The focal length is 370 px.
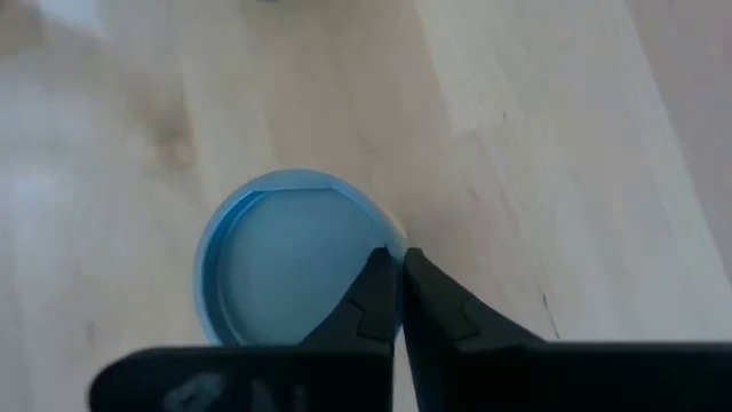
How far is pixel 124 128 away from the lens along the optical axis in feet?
0.785

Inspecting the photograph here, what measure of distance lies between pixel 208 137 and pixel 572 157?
20.0 cm

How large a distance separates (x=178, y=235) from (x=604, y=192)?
231mm

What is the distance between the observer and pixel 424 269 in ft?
0.292

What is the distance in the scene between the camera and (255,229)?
12.3 centimetres

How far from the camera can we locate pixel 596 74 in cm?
17.6

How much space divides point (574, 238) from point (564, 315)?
36 millimetres

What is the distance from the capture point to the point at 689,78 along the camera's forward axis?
6.56 inches

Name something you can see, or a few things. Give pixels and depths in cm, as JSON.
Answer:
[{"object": "small can", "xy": [286, 269], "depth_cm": 12.0}]

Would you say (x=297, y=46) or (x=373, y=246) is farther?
(x=297, y=46)

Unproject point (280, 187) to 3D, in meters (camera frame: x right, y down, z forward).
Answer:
(-0.027, -0.006, 0.118)

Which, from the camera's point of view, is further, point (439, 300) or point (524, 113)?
point (524, 113)

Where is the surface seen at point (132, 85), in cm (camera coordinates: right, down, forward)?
(-15.2, -7.8, 24.0)

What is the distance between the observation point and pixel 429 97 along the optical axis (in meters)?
0.194

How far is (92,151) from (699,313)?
0.347m

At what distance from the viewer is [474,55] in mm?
190

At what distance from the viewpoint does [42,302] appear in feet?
0.806

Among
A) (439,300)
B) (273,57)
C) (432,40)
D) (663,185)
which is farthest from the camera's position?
(273,57)
